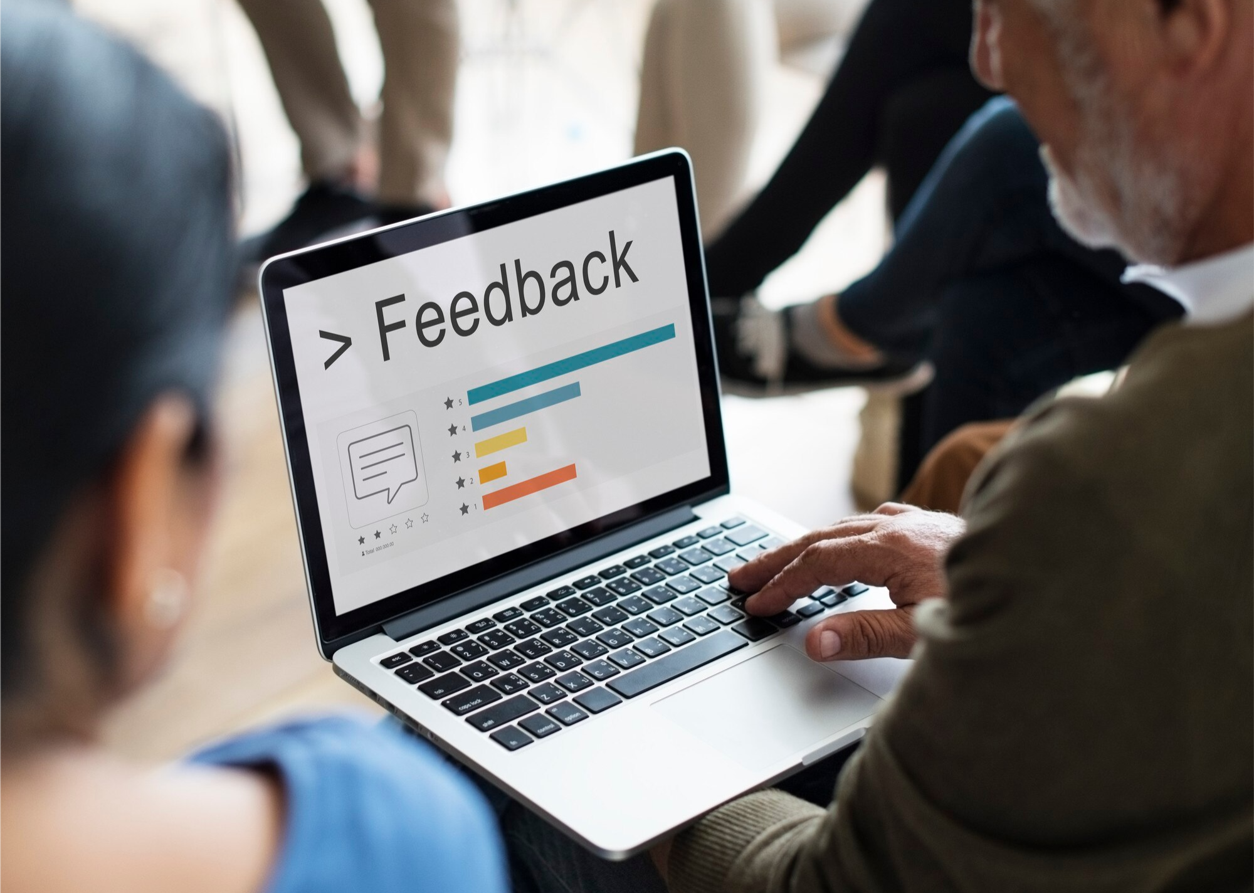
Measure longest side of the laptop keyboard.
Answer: About 0.260 meters.
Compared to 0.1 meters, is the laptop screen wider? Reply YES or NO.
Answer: YES.
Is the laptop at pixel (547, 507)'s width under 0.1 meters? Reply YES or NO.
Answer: NO.
